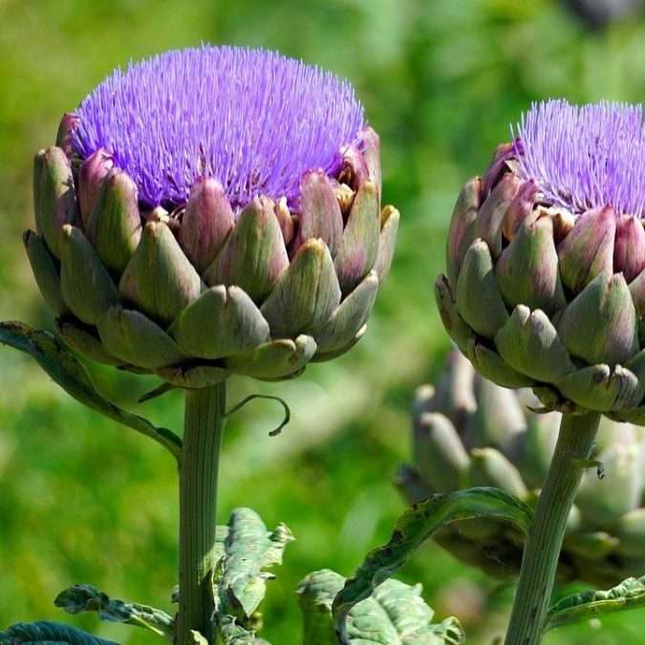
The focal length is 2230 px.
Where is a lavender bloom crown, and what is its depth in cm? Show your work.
Location: (220, 123)
Edge pixels: (75, 129), (362, 120)
Apparent size = √((362 - 75)² + (129 - 120)²) = 287 px
Real size ≈ 8.3 cm
Depth = focal length × real size / apparent size = 2230 × 8.3 / 287 = 64.5 cm
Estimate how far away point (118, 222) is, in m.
0.63
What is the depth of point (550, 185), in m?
0.65
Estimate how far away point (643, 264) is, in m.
0.64
